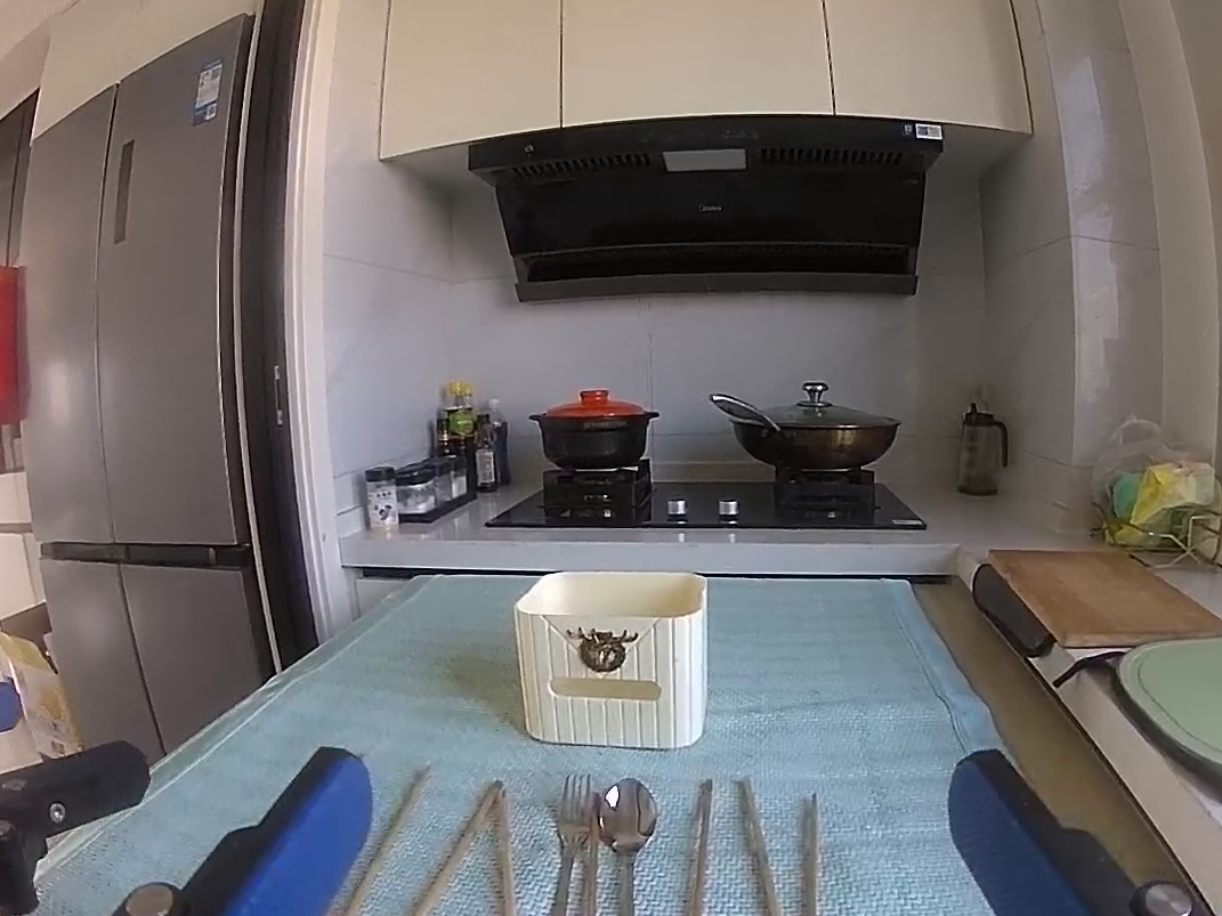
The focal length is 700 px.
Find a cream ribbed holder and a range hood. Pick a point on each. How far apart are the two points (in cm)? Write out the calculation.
Cream ribbed holder: at (608, 648), depth ≈ 58.1 cm
Range hood: at (710, 200), depth ≈ 130.3 cm
Difference across the image ≈ 79.9 cm
Depth difference = 130.3 − 58.1 = 72.2 cm
Straight-line distance = √(difference across the image² + depth difference²) = √(79.9² + 72.2²) = 107.7 cm
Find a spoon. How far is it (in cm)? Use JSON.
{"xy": [626, 808], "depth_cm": 48.6}
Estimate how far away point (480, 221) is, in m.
1.548
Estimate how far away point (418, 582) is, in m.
1.090
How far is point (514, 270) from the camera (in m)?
1.569
